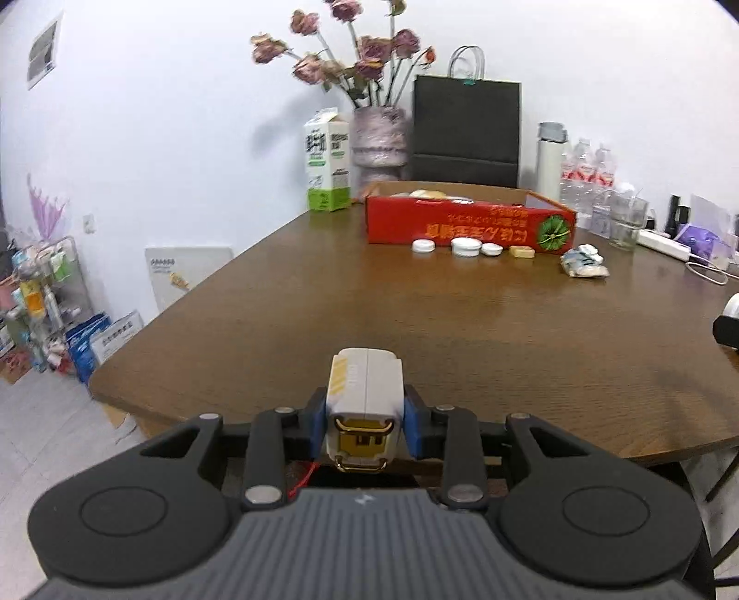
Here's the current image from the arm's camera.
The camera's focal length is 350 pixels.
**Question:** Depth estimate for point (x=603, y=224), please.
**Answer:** approximately 0.610m

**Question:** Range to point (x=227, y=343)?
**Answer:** approximately 0.270m

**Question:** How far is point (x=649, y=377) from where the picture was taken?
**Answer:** approximately 0.210m

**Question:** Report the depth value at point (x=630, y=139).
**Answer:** approximately 0.666m

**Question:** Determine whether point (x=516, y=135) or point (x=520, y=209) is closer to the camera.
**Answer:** point (x=520, y=209)

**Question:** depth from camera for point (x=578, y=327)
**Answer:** approximately 0.283m

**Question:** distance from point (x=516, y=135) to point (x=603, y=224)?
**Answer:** approximately 0.280m

